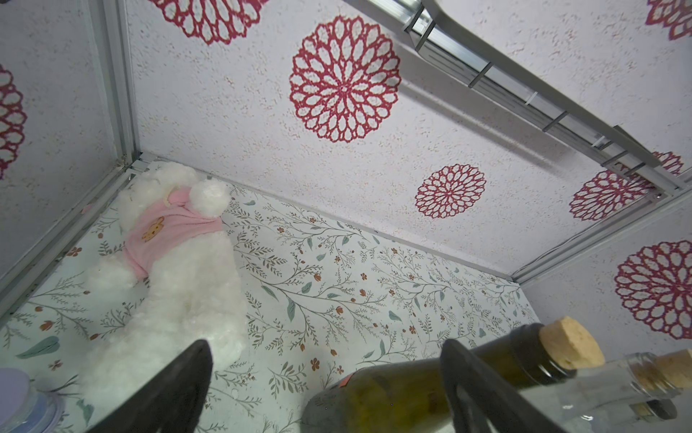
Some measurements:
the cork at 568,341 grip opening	2 cm
